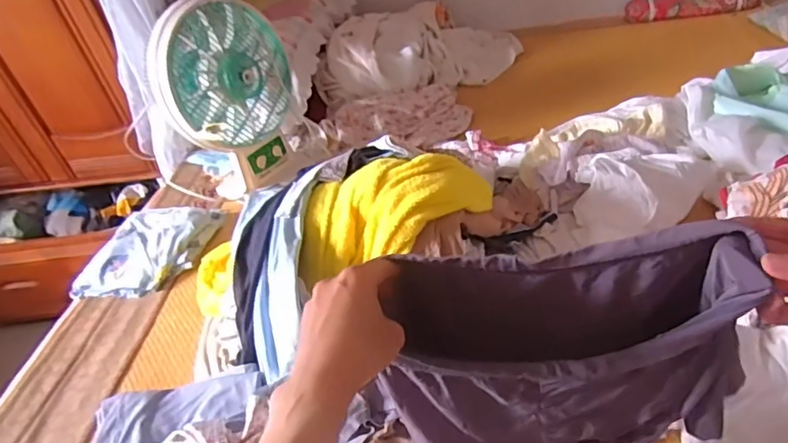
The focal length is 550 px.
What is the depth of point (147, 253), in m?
1.075
